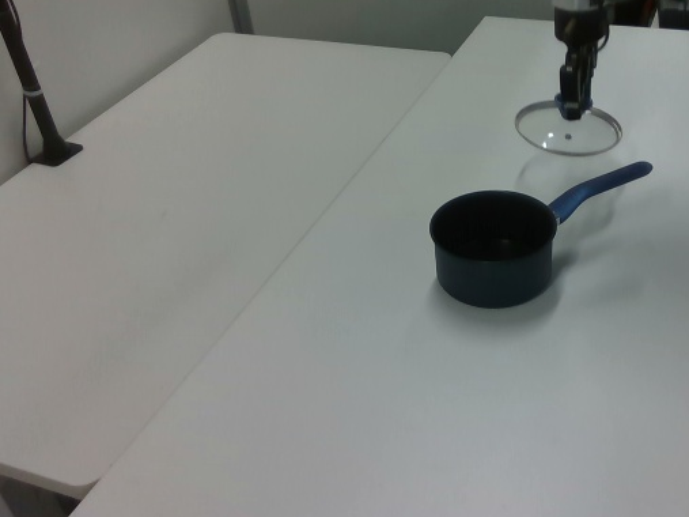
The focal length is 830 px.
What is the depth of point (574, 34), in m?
1.179
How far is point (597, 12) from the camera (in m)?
1.168
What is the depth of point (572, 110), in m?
1.252
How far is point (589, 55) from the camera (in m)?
1.214
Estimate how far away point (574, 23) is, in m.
1.170
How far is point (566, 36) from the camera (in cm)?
118.8
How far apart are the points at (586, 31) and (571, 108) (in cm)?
12.2
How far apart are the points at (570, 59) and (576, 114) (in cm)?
9.1
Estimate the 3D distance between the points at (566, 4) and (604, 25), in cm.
7.0
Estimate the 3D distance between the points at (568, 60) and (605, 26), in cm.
7.0
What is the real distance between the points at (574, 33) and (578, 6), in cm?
4.4
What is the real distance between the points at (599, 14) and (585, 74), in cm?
9.3
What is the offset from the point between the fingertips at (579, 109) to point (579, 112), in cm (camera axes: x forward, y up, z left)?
-3.6, -1.0, 0.6
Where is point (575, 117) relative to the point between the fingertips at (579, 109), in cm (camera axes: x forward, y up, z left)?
-3.6, -1.8, 1.2
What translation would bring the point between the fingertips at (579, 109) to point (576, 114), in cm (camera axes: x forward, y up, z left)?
-4.0, -1.5, 1.1
